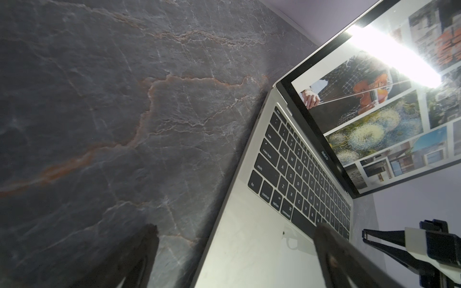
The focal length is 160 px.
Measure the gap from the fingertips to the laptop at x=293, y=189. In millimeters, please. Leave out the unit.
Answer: 133
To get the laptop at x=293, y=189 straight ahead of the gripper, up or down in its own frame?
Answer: down
